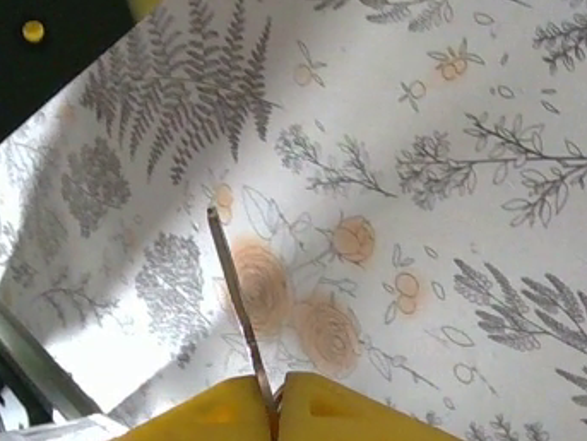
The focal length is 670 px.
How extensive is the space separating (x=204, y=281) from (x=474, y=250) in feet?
0.447

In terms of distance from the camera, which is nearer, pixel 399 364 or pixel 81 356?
pixel 399 364

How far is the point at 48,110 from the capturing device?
403mm

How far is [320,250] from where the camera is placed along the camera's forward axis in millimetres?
252

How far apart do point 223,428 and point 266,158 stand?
0.198m

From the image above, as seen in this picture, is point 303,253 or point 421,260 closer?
point 421,260

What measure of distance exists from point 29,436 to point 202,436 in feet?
0.949

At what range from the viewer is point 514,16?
192 mm

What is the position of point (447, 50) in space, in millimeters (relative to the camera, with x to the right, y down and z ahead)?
(48, -54, 208)

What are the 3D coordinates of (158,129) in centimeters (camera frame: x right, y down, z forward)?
(-6.6, -4.5, 32.1)

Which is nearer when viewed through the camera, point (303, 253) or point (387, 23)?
point (387, 23)

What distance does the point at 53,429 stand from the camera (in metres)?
0.338

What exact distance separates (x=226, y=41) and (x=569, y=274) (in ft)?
0.549

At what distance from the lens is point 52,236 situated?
1.336 ft

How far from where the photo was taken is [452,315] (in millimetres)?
215

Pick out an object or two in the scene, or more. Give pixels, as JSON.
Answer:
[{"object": "key", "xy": [235, 284]}]

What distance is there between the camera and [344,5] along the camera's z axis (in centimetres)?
23.6

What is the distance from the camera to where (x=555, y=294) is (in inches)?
7.51
